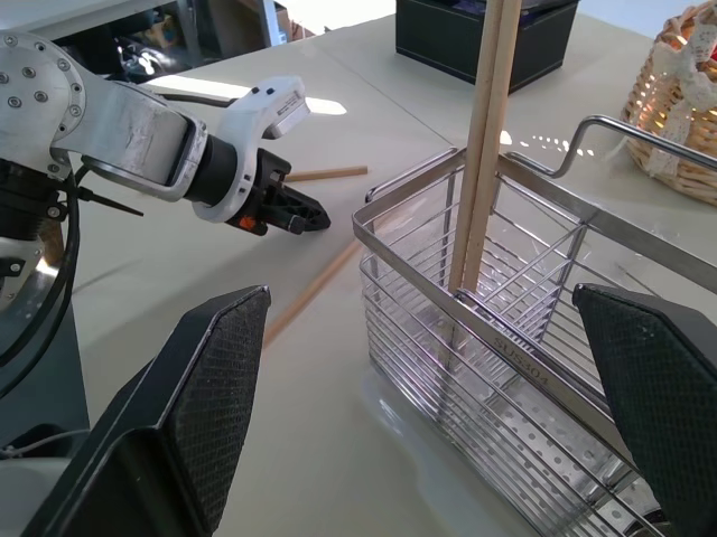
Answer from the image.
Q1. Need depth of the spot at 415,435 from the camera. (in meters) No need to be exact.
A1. approximately 0.27 m

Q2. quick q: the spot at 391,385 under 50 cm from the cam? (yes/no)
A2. yes

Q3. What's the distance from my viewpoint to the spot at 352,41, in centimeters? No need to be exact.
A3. approximately 68 cm

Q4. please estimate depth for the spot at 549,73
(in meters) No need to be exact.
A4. approximately 0.58 m

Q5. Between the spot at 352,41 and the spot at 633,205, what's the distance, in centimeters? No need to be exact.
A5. approximately 48 cm

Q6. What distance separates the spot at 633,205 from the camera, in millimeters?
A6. approximately 395 mm

